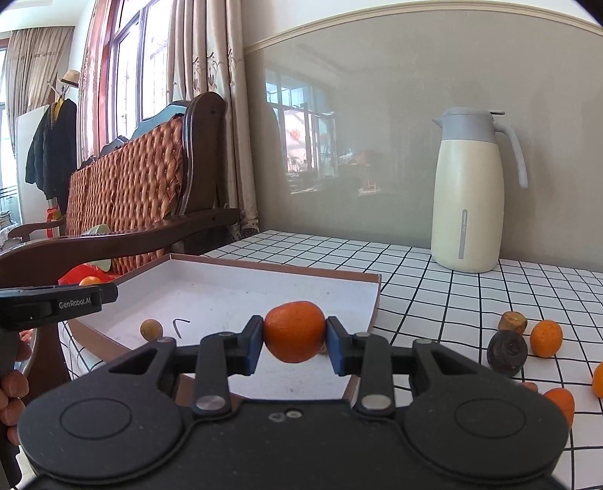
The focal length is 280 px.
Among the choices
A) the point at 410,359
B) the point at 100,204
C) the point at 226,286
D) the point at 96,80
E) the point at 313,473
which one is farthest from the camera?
the point at 96,80

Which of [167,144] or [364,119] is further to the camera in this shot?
[167,144]

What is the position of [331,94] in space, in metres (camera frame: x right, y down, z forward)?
(0.086, -0.384, 0.589)

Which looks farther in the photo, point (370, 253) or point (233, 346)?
point (370, 253)

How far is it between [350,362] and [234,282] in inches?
12.59

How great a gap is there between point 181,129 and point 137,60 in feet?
3.72

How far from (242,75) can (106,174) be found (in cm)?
76.4

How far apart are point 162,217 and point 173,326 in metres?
0.46

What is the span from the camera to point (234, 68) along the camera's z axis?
650 millimetres

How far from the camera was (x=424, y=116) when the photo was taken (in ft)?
1.60

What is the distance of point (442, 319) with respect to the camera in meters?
0.29

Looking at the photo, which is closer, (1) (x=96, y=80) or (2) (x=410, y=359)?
(2) (x=410, y=359)

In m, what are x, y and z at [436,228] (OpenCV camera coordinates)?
(0.242, -0.048, 0.437)

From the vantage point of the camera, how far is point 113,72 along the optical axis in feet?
4.64

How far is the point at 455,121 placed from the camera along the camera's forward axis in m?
0.36

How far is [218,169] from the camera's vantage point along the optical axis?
0.74 meters

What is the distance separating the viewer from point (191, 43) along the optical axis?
26.47 inches

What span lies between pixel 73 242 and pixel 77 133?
187.1 centimetres

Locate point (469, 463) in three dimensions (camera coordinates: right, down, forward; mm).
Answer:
(32, 38, 33)

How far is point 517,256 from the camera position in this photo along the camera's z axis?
44.8 cm

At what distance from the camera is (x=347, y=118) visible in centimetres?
58.7

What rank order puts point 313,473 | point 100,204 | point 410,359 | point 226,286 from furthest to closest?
point 100,204, point 226,286, point 410,359, point 313,473

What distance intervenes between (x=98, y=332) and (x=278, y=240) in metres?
0.48
